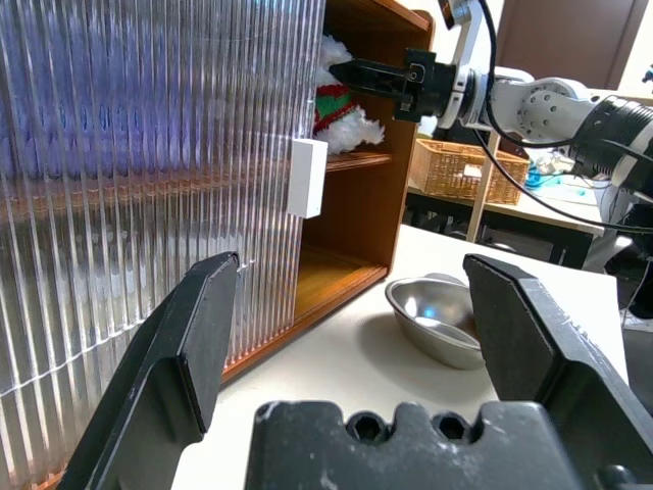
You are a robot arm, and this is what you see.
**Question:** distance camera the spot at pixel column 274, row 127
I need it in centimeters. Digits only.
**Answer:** 27.8

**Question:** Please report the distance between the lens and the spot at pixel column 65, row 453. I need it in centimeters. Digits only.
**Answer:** 20.8

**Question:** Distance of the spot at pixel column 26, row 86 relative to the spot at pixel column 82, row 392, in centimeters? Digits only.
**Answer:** 14.9

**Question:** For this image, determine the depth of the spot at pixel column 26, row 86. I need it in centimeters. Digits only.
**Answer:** 15.3

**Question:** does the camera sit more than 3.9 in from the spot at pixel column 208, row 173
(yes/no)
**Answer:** Yes.

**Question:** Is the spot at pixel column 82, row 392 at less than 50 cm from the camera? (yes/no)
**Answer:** Yes.

